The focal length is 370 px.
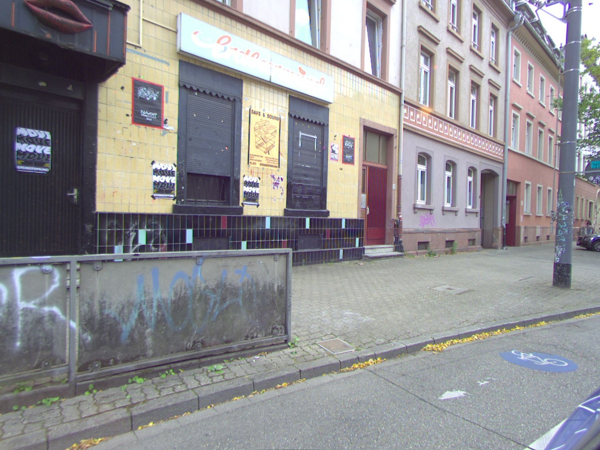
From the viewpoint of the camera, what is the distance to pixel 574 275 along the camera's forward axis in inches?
400

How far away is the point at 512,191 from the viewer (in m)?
21.4

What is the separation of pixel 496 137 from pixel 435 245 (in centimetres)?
751

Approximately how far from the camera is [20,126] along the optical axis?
17.0ft

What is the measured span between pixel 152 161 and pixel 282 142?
10.1 ft

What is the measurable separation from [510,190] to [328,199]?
14.9 m

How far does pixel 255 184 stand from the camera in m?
7.93

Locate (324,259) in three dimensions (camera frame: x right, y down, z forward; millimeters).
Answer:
(609, 829, 9355)

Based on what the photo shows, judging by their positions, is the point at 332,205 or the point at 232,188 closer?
the point at 232,188

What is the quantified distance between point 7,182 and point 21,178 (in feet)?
0.61

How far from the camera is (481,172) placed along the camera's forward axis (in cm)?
1682

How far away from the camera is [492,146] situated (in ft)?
57.3

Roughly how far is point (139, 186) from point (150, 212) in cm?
45

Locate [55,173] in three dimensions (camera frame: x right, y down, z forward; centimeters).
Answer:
(-370, -75, 555)

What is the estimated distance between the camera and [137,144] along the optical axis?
6208mm

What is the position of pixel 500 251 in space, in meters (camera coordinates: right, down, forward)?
(8.80, 1.11, 16.59)

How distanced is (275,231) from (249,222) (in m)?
0.78

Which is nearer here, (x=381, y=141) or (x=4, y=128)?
(x=4, y=128)

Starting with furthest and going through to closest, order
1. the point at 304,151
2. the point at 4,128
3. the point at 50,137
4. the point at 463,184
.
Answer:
the point at 463,184 > the point at 304,151 > the point at 50,137 > the point at 4,128

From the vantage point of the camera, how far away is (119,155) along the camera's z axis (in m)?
6.01

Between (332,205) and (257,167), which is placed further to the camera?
(332,205)

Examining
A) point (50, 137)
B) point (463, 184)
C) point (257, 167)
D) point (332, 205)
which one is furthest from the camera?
point (463, 184)

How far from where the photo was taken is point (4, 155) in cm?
511
